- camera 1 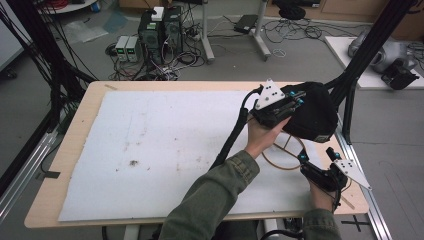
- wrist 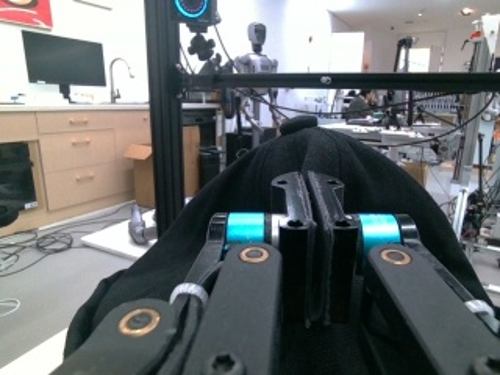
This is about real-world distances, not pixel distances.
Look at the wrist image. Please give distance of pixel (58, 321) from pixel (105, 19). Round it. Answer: about 2.7 m
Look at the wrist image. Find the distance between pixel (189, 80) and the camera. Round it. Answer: about 1.1 m
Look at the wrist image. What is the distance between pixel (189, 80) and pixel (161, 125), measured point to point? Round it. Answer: about 0.2 m
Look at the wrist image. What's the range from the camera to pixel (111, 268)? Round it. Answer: about 1.9 m
